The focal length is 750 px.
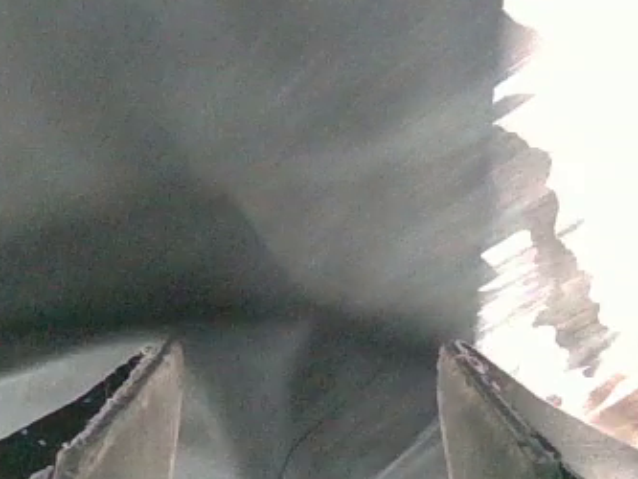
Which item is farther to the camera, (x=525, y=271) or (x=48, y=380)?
(x=525, y=271)

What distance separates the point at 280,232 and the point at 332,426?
0.274ft

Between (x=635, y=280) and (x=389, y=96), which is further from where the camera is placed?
(x=635, y=280)

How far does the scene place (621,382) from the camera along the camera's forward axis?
263mm

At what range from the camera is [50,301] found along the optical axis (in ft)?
0.56

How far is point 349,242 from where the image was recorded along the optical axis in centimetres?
18.7

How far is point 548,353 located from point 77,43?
17.4 centimetres

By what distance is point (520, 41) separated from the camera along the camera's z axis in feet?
0.53

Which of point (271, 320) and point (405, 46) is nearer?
point (405, 46)

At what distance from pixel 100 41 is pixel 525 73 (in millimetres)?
92

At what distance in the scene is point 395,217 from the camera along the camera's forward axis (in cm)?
18.5

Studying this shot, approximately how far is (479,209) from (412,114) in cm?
3.7

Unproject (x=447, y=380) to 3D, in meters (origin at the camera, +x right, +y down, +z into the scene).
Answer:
(0.024, 0.027, 0.143)

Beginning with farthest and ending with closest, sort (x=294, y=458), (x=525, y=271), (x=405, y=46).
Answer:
(x=294, y=458) > (x=525, y=271) > (x=405, y=46)

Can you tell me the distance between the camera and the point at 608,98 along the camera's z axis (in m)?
0.18

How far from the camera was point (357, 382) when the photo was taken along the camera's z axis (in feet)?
0.74

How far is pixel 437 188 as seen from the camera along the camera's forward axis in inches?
7.19

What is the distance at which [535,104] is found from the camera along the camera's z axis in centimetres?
17.5

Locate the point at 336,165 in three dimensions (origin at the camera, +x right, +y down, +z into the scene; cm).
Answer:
(0.4, -1.7, 17.1)

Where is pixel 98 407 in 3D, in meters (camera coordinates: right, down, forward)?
(-0.032, 0.024, 0.108)

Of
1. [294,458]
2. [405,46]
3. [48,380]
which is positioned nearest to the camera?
[405,46]

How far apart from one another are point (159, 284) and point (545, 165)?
0.326 ft

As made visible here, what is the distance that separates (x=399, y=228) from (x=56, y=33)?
0.304 ft
